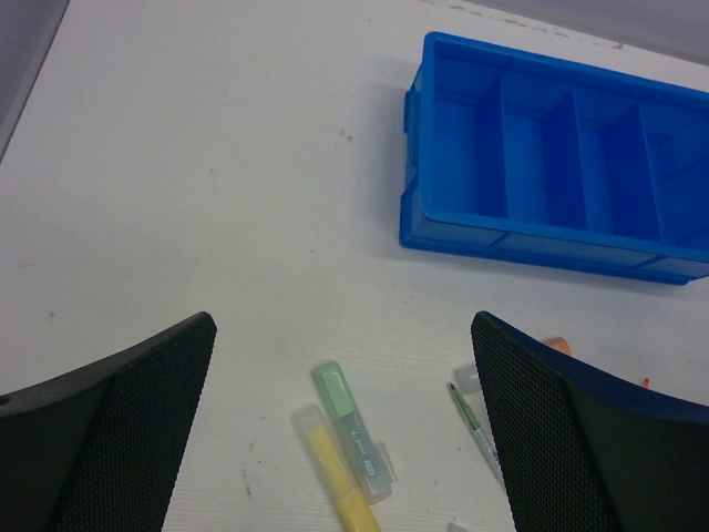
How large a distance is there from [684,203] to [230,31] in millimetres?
539

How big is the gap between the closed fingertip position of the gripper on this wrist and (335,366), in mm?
231

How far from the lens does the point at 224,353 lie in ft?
1.20

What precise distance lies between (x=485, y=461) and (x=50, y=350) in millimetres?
377

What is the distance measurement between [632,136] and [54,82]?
0.60 meters

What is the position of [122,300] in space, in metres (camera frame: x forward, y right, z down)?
(0.362, -0.202, 0.027)

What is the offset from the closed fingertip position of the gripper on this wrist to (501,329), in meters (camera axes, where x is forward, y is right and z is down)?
(-0.027, 0.047, -0.007)

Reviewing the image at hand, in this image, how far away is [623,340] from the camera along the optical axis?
0.45 metres

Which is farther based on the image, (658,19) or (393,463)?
(658,19)

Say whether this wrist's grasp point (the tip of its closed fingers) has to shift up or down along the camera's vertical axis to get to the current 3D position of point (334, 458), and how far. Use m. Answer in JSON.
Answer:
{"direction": "down", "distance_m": 0.128}

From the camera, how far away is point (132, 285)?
14.45 inches

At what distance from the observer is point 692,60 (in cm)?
60.2

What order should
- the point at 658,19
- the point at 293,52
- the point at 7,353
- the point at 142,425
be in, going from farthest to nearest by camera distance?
the point at 658,19, the point at 293,52, the point at 7,353, the point at 142,425

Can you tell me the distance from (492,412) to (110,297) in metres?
0.34

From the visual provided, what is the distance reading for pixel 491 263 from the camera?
1.450 feet

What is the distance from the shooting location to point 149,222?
386 millimetres

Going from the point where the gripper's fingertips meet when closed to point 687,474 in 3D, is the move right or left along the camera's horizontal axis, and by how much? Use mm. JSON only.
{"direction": "right", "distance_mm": 49}

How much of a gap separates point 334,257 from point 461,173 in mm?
169

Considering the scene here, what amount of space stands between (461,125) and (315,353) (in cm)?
29.6

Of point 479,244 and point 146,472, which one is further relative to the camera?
point 479,244

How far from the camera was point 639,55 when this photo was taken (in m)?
0.58

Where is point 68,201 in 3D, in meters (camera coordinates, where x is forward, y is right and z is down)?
(0.376, -0.259, -0.060)

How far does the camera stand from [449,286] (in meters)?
0.42

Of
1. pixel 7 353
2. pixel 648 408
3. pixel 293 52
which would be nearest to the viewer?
pixel 648 408

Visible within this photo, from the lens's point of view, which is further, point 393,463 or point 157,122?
point 157,122

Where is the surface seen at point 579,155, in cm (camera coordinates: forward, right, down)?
(45.0, 22.9, -11.9)

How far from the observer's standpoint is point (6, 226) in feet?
1.18
